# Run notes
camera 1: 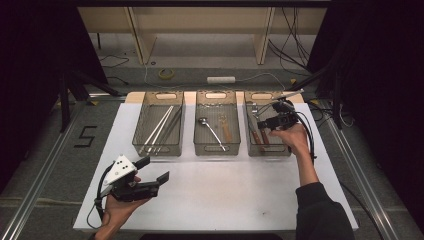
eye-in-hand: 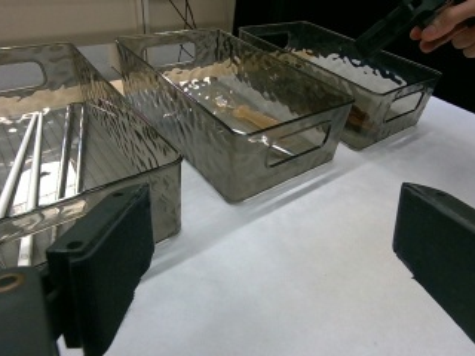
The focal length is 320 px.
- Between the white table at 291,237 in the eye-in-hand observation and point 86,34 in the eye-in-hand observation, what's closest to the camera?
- It looks like the white table at 291,237 in the eye-in-hand observation is nearer.
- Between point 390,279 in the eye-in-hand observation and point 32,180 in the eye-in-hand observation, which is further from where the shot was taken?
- Point 32,180 in the eye-in-hand observation, I'd say.
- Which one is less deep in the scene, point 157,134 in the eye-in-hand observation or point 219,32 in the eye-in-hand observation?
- Point 157,134 in the eye-in-hand observation is closer.
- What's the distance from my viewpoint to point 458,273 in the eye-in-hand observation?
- 74 mm, roughly.
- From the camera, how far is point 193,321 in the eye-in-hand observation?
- Approximately 213 mm.
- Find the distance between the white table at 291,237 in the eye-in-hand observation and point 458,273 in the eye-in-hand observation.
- roughly 203 mm
